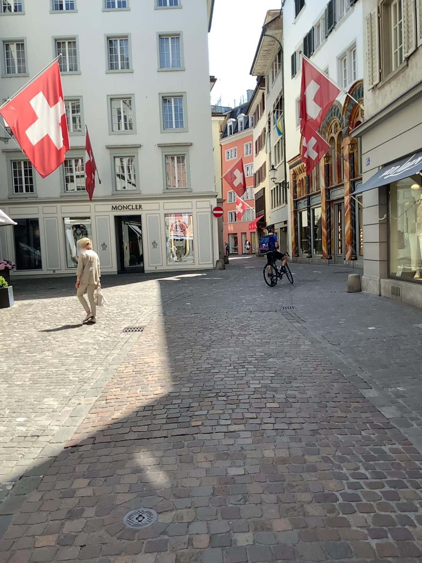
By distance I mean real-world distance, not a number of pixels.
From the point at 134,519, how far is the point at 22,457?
4.03ft

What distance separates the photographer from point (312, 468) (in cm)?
298

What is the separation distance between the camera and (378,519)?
245 centimetres

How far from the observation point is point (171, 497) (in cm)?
271

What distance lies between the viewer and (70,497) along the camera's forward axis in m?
2.79

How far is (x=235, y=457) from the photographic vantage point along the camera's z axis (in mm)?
3146

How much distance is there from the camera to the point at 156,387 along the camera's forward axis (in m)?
4.71

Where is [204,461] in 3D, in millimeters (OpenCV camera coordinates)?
(-49, 1206, 3104)

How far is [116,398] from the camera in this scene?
4453mm

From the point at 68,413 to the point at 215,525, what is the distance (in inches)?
83.6

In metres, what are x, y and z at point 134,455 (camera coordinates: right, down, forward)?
(-0.54, 1.22, 3.27)

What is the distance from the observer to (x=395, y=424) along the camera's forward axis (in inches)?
144

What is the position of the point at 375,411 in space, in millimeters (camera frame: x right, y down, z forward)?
(1379, 1104, 3938)

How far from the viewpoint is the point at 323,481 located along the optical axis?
2820 millimetres
